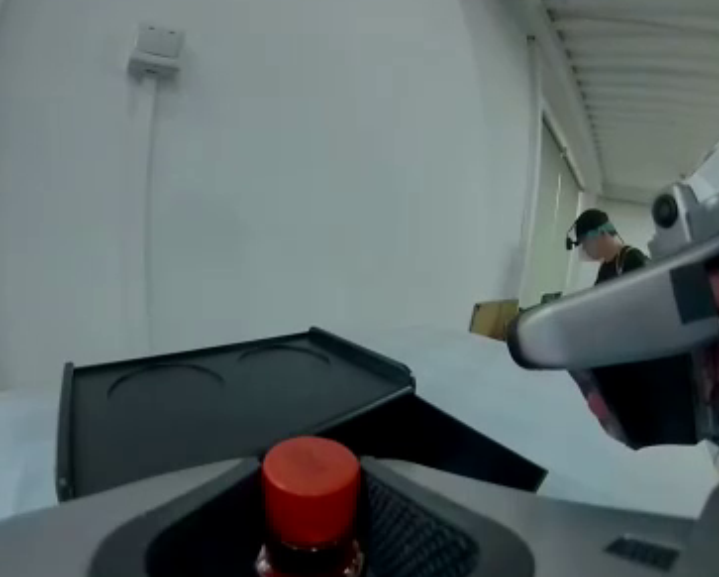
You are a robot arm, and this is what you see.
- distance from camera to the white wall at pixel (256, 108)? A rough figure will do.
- 52 cm.
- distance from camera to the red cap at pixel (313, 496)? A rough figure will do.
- 7 cm.
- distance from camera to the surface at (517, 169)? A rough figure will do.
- 161 cm.
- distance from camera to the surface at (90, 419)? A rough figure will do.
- 12 cm.
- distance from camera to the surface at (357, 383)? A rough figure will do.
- 24 cm.
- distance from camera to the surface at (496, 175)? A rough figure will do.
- 137 cm.
